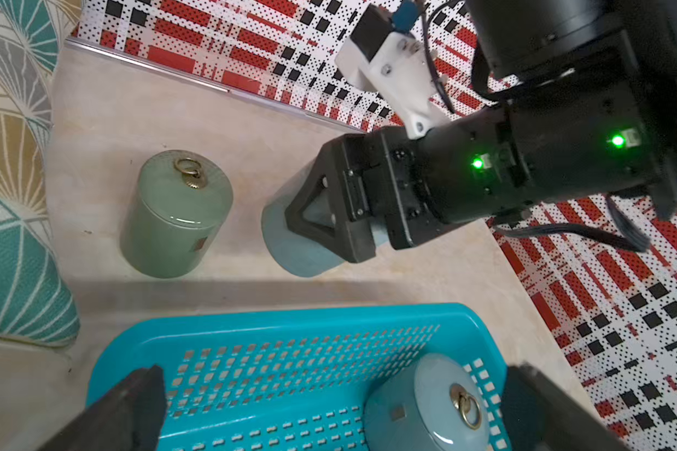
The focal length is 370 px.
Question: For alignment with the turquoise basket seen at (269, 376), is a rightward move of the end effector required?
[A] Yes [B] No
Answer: [B] No

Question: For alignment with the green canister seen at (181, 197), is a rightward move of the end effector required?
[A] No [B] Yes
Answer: [A] No

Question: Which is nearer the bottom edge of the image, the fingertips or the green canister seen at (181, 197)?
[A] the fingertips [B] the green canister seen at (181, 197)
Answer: [A] the fingertips

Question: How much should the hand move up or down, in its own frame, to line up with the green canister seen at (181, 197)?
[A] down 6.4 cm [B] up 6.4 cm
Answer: [A] down 6.4 cm

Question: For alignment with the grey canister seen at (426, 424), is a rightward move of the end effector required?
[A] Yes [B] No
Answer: [A] Yes

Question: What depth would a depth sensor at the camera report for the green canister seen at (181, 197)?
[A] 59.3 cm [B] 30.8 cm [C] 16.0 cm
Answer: [B] 30.8 cm

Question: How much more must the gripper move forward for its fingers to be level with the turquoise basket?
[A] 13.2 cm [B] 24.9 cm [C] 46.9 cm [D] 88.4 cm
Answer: [A] 13.2 cm

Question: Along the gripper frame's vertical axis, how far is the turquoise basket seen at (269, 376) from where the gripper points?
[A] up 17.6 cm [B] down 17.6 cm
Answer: [B] down 17.6 cm

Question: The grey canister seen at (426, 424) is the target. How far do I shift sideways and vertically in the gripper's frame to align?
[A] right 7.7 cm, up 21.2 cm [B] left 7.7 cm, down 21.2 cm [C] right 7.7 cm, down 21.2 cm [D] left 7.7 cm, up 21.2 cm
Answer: [C] right 7.7 cm, down 21.2 cm

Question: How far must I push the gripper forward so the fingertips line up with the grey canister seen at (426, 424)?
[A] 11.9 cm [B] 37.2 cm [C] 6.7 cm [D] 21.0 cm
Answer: [A] 11.9 cm

